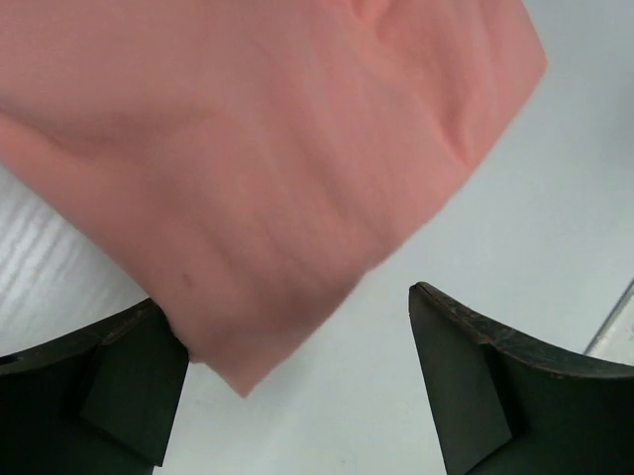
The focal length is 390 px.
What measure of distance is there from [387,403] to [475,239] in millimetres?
122

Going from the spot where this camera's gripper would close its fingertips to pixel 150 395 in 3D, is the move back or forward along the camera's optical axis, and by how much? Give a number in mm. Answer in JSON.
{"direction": "back", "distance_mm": 44}

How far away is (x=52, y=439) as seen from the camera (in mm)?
69

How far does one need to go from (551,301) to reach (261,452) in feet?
0.798

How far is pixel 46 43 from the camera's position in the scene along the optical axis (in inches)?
4.98

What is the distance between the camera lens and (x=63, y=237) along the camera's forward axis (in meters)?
0.149

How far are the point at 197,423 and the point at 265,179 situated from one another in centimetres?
13.2

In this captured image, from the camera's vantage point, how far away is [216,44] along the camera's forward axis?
147mm

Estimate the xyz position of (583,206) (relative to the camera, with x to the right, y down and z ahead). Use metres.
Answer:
(0.196, -0.027, 0.285)

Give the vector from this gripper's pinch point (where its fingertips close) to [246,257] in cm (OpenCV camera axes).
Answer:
(-2.5, -1.0, 1.6)

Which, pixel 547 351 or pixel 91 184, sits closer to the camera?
pixel 547 351

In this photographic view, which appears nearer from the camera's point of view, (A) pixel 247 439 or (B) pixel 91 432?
(B) pixel 91 432

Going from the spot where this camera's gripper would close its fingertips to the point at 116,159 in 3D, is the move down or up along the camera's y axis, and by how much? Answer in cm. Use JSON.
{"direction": "up", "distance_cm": 4.7}

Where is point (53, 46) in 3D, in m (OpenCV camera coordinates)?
(-0.088, -0.066, 0.128)

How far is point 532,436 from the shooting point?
0.066 metres

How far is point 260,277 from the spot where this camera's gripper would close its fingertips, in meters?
0.029

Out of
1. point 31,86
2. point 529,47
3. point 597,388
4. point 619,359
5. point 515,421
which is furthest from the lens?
point 619,359

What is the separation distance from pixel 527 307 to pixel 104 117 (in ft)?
0.973

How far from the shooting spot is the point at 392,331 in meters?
0.239

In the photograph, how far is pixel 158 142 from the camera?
0.147 meters

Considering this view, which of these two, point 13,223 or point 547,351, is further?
point 13,223

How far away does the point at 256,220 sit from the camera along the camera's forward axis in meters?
0.165

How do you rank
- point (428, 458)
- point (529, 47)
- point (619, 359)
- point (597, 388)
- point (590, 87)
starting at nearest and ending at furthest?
point (597, 388) → point (529, 47) → point (590, 87) → point (428, 458) → point (619, 359)

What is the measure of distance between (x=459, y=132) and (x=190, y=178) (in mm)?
139

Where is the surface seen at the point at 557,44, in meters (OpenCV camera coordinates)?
(0.140, -0.117, 0.226)

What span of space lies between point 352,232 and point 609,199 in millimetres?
235

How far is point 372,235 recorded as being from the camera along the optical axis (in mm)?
198
